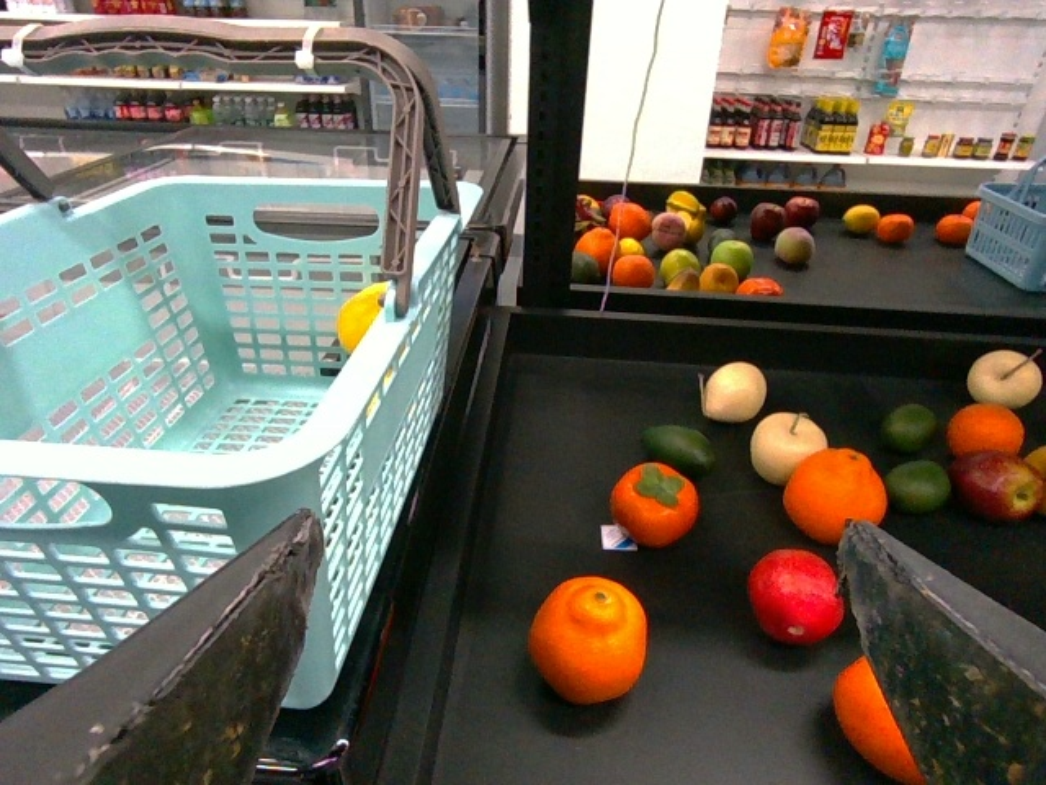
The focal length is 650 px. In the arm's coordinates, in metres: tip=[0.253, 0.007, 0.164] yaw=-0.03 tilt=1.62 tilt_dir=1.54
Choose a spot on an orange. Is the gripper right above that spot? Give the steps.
Orange: pixel (587, 640)
Where the gripper would land: below the picture
Gap right in the picture ≈ 0.050 m
Gap up in the picture ≈ 0.261 m
Picture right, in the arm's axes = (cos(yaw), sin(yaw)) = (cos(-0.03), sin(-0.03)) = (1.000, -0.030)
Picture up, in the arm's axes = (-sin(yaw), cos(yaw)) = (0.030, 1.000)
Move = gap right * picture right + gap up * picture up = 0.050 * (1.000, -0.030) + 0.261 * (0.030, 1.000) = (0.058, 0.260) m
Goal = tip + move = (0.253, 0.007) + (0.058, 0.260) = (0.311, 0.267) m
Distance to move = sqrt(0.058^2 + 0.260^2) = 0.266 m
Lined up (within 0.02 m)? 0.266 >= 0.02, so no
